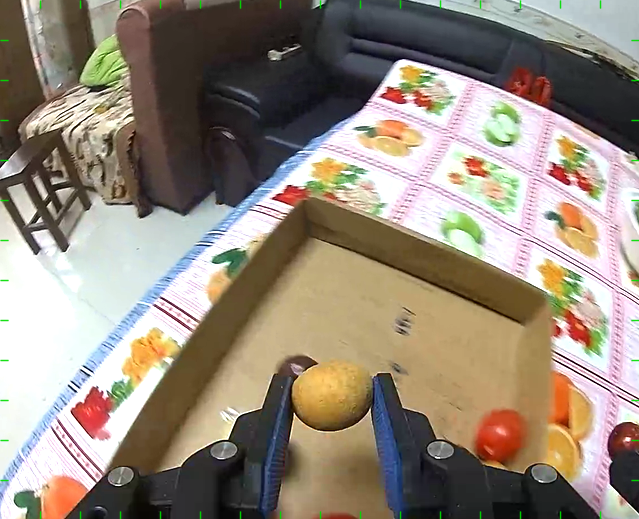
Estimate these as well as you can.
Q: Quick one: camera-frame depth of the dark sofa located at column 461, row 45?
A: Depth: 110.8 cm.
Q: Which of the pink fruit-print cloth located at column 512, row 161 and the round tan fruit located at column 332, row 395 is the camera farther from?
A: That would be the pink fruit-print cloth.
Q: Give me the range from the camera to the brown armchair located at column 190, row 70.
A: Its depth is about 105.1 cm.
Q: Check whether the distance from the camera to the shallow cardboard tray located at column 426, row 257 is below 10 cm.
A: No.
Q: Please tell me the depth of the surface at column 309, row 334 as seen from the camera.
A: Roughly 22.4 cm from the viewpoint.
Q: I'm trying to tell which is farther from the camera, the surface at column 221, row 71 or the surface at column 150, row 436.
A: The surface at column 221, row 71 is the more distant one.
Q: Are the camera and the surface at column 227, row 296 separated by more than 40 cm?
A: No.
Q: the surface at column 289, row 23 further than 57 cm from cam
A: Yes.
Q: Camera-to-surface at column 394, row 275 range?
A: I'd say 26.1 cm.
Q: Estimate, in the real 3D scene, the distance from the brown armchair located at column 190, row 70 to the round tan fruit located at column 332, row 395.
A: My estimate is 127.9 cm.
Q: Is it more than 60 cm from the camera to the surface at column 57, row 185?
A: Yes.
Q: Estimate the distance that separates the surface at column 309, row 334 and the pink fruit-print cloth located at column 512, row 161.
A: Best guess: 34.3 cm.
